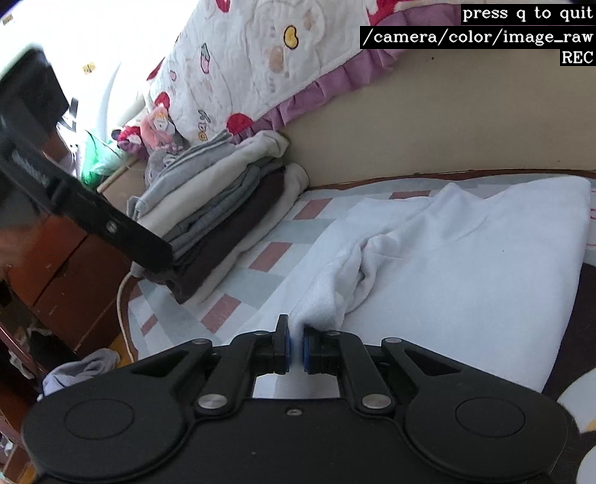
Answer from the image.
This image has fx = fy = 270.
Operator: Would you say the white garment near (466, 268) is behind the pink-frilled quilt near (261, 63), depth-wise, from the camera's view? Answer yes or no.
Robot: no
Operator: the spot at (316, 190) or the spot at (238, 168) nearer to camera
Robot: the spot at (238, 168)
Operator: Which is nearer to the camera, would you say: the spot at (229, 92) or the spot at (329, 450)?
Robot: the spot at (329, 450)
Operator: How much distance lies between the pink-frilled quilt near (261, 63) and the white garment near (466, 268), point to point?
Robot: 463 mm
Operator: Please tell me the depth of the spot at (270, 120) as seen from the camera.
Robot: 526 mm
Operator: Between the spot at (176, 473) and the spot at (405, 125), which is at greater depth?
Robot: the spot at (405, 125)
